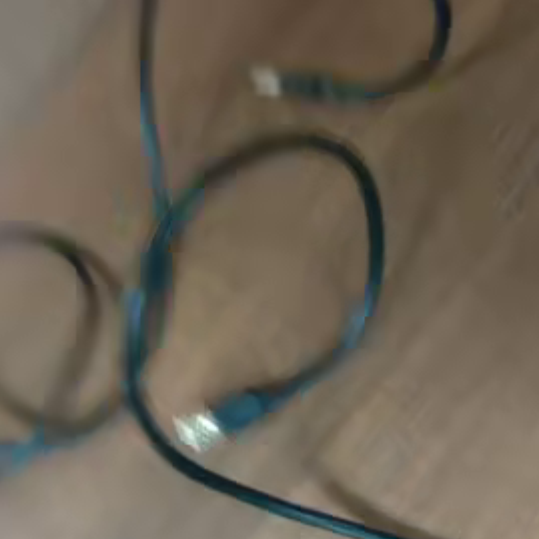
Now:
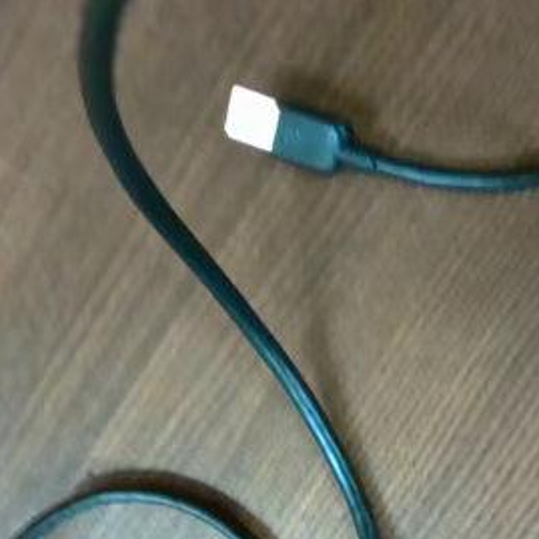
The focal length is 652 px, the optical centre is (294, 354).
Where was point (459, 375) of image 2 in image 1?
out of view
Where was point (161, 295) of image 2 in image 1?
[352, 389]
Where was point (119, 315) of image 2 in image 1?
[315, 402]
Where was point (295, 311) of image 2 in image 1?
[462, 406]
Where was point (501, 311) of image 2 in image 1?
out of view
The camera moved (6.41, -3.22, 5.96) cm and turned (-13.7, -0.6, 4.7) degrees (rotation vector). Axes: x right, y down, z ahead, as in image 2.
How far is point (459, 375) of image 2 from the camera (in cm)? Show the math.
In image 1: out of view, so can't triangulate
Estimated depth ~ 16.3 cm
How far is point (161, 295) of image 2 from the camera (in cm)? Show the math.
In image 1: (352, 389)
Lens distortion: small
With the camera's turn undone = (352, 389) rotated by (13.7, 0.6, -4.7) degrees = (356, 226)
Disparity in x = 356 - 161 = 195 px
Pixels from centre = 356 - 294 = 62 px
Depth = (focal length * move right - pixels from centre * move ahead) / disparity = (652 * 6.41 - 62 * 5.96) / 195 = (4179.32 - 369.52) / 195 = 3809.8 / 195 = 19.5 cm
